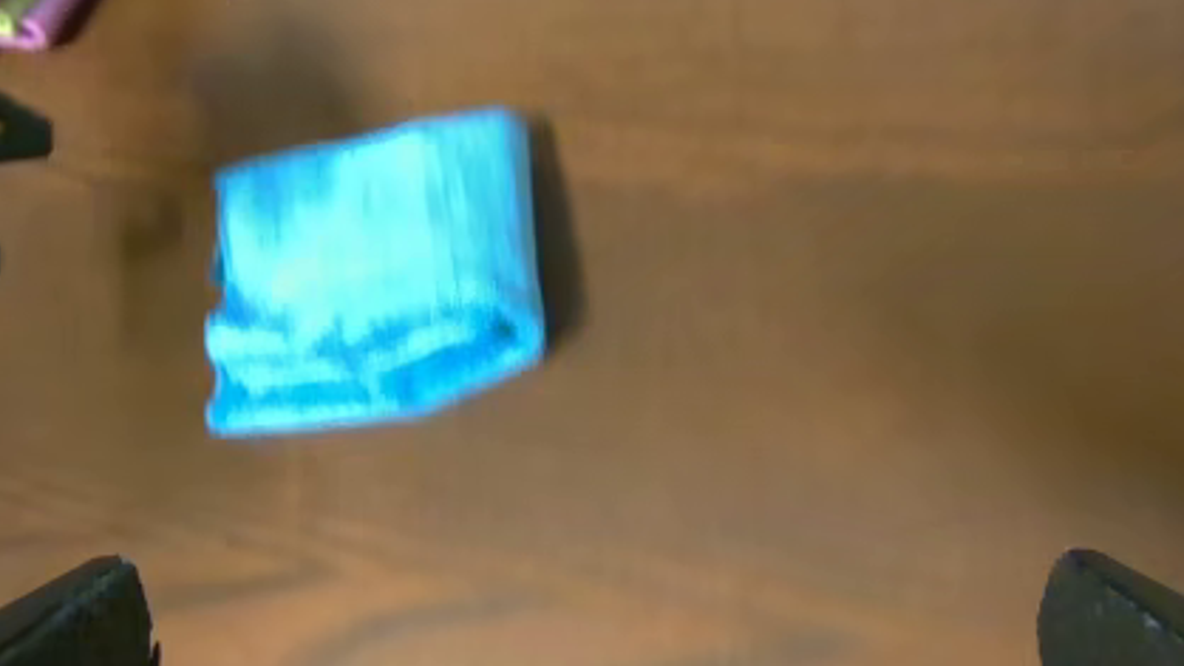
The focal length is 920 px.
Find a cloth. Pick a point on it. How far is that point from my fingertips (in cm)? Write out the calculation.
Where the fingertips would meet: pixel (578, 625), depth ~ 9.5 cm
Cloth: pixel (378, 318), depth ~ 36.6 cm
Forward = object depth - fingertip depth = 36.6 - 9.5 = 27.1 cm
Right of the fingertips ~ -8.0 cm
Down from the fingertips ~ -2.2 cm
Straight-line distance = sqrt(forward**2 + right**2 + down**2) = sqrt(27.1**2 + (-8.0)**2 + (-2.2)**2) = 28.3 cm
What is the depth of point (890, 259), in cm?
36.0
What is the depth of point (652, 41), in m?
0.44
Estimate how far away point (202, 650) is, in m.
0.36
